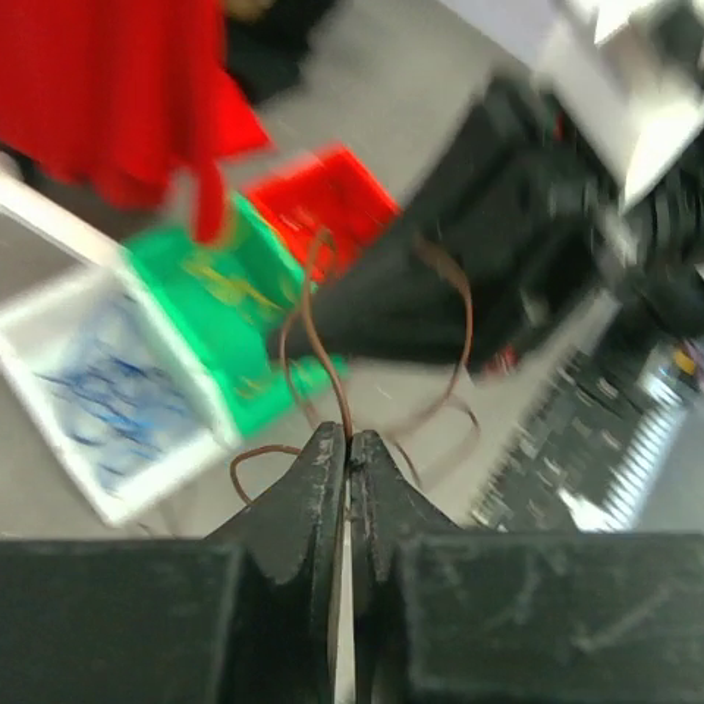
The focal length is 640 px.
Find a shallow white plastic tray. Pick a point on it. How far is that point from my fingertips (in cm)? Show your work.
Where the fingertips would meet: at (342, 432), depth ≈ 14.9 cm
Shallow white plastic tray: at (27, 329), depth ≈ 50.3 cm
Forward = object depth - fingertip depth = 50.3 - 14.9 = 35.4 cm
Right of the fingertips ≈ -25.7 cm
Down from the fingertips ≈ -3.9 cm
Total distance = sqrt(forward^2 + right^2 + down^2) = sqrt(35.4^2 + (-25.7)^2 + (-3.9)^2) = 43.9 cm
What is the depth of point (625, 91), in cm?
16.2
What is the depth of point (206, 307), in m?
0.596
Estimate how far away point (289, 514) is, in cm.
8.8
